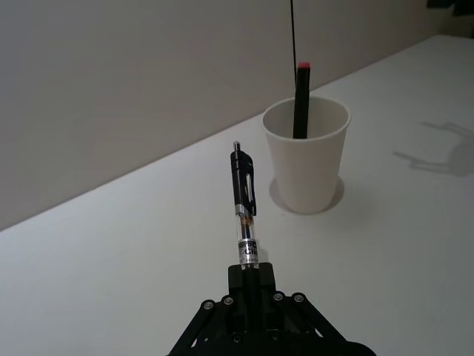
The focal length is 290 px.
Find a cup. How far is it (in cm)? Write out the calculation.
Position in the image: (306, 163)
Endpoints: (268, 146), (340, 161)
Size in the image = sqrt((340 - 268)^2 + (161 - 146)^2) = 74 px
Actual size: about 7.4 cm
Depth = focal length * actual size / size in the image = 290 * 7.4 / 74 = 29.0 cm
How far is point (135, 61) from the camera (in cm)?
36.2
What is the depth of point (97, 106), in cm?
36.5
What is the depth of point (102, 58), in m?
0.340
